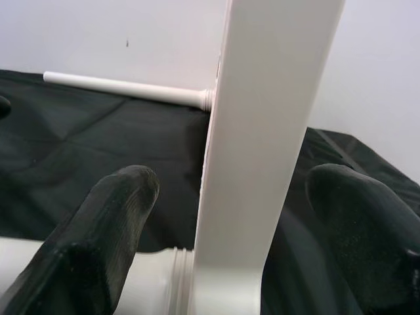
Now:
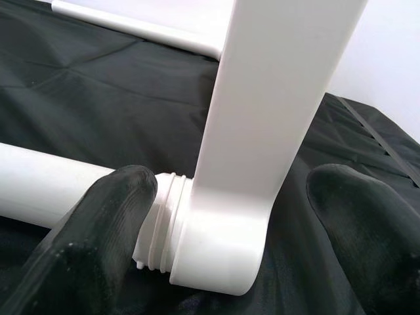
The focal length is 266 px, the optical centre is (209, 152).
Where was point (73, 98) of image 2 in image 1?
[73, 172]
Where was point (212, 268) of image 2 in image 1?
out of view
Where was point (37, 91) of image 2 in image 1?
[39, 169]
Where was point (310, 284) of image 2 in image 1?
out of view
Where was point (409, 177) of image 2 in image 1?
hidden
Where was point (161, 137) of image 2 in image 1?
[157, 201]
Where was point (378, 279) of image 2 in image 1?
on the gripper
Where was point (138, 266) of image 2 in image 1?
out of view
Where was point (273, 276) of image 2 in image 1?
out of view
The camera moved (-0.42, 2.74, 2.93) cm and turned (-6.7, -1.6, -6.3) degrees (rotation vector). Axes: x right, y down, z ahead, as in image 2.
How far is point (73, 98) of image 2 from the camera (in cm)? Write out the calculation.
Same point in image 1: (73, 172)
Lens distortion: small
Without the rotation = (73, 172) rotated by (6.7, 1.6, 6.3) degrees = (82, 126)
Parallax in y = 126 - 98 = 28 px
Pixels from centre = 126 - 152 = -26 px
Depth = (focal length × move down - pixels from centre × move ahead) / parallax = (266 × 2.74 - (-26) × 2.93) / 28 = (728.84 - (-76.18)) / 28 = 805.02 / 28 = 28.8 cm
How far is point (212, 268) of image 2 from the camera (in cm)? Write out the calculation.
Same point in image 1: out of view, so can't triangulate
Depth ≈ 10.6 cm
